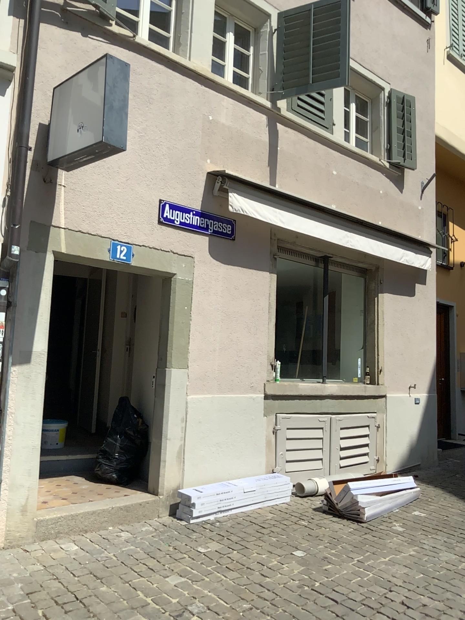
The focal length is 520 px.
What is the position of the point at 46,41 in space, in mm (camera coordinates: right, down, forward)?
(-1426, -2031, 3924)

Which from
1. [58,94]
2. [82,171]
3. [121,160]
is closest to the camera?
[58,94]

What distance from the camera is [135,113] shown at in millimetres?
4391

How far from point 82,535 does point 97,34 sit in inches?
155

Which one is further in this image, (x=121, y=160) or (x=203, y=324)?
(x=203, y=324)

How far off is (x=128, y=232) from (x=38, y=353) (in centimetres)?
125

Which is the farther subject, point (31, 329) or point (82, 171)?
point (82, 171)

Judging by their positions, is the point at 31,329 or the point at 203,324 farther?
the point at 203,324

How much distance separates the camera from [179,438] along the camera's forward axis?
15.0ft

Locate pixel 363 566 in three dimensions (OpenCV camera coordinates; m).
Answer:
(0.90, 1.79, 3.57)

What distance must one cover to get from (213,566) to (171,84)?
3998 mm

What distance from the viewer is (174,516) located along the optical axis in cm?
434

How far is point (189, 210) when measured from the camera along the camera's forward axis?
186 inches

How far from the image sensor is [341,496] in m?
4.60

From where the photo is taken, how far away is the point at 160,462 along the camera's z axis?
15.1 feet

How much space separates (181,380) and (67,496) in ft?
4.31

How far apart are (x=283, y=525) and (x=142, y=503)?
3.94 ft

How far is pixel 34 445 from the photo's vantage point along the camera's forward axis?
12.0 ft

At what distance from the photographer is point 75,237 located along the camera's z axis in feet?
13.2

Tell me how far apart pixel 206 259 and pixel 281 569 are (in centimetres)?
269

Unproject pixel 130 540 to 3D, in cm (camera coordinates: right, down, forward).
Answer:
(-75, 170, 378)

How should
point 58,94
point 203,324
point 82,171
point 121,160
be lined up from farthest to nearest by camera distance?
point 203,324, point 121,160, point 82,171, point 58,94

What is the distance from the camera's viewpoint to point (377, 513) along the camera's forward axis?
4.67 metres
